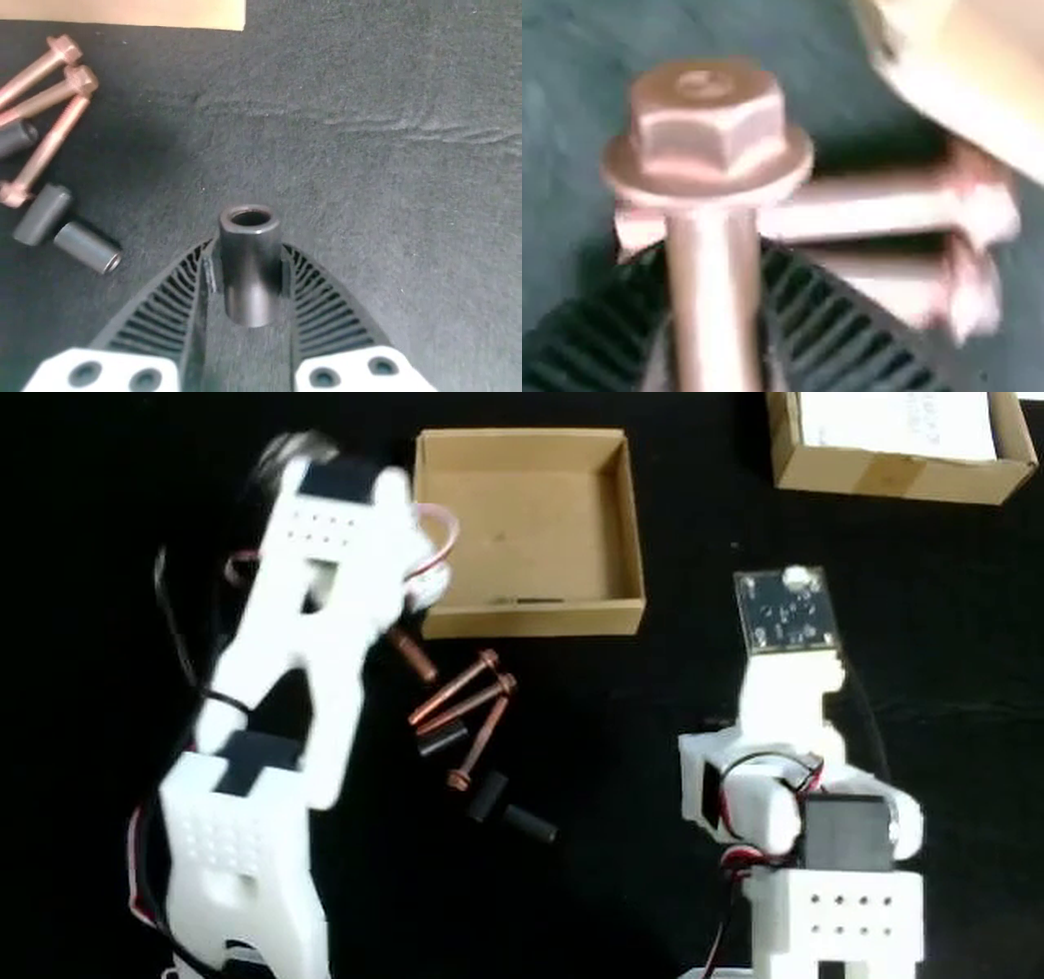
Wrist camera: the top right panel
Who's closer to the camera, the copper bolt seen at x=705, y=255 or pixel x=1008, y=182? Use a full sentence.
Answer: In the depth comparison of the copper bolt seen at x=705, y=255 and pixel x=1008, y=182, the closer one is the copper bolt seen at x=705, y=255.
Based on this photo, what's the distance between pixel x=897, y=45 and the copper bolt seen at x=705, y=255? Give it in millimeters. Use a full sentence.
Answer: The estimated distance from the copper bolt seen at x=705, y=255 to pixel x=897, y=45 is 42 mm.
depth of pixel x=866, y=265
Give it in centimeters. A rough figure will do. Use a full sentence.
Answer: Pixel x=866, y=265 lies at roughly 18 cm from the camera.
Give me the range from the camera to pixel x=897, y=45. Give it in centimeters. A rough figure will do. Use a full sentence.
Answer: Seen from the camera, pixel x=897, y=45 lies at a depth of 13 cm.
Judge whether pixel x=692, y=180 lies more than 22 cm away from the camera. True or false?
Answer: False
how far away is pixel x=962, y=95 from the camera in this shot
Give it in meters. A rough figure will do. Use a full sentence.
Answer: The depth of pixel x=962, y=95 is 0.13 m.
